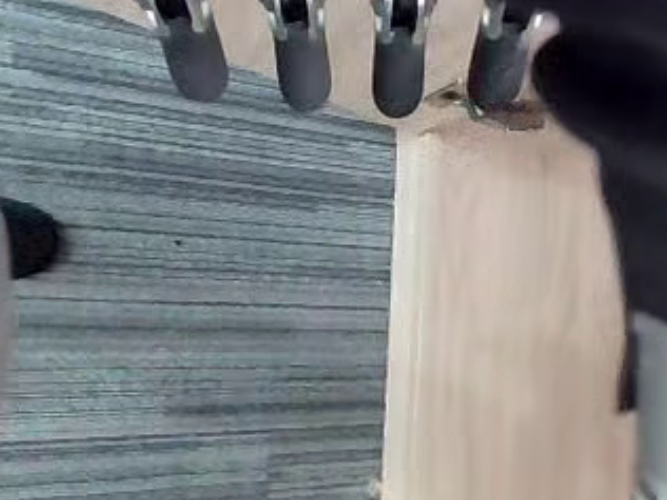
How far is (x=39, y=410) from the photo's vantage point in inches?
21.47

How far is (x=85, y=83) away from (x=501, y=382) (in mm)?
473

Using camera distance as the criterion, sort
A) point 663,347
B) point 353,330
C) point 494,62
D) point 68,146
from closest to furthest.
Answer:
point 663,347, point 494,62, point 68,146, point 353,330

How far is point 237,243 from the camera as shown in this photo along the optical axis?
60.9cm

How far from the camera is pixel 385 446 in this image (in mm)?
650

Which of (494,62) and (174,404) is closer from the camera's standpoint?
(494,62)

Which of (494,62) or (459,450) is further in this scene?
(459,450)

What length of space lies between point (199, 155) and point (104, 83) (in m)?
0.101

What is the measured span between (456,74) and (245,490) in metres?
0.414

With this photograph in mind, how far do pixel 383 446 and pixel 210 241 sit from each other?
27.0 centimetres

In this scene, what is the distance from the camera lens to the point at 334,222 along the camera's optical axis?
2.115ft

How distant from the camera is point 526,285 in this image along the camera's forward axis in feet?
2.086

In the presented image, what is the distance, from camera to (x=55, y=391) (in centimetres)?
55.1

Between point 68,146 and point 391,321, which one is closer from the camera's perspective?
point 68,146

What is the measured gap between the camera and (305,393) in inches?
24.72

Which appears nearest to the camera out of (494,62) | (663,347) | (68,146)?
(663,347)

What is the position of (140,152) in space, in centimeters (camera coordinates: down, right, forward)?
(-8.8, -17.2, 58.0)

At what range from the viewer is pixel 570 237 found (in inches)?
25.83

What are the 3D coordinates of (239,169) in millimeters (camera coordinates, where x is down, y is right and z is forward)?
(-77, -89, 612)

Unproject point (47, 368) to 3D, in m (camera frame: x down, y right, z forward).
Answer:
(0.096, -0.234, 0.548)

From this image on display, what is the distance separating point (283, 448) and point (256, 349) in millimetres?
98

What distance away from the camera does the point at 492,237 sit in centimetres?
62.5

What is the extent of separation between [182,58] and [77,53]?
482 millimetres
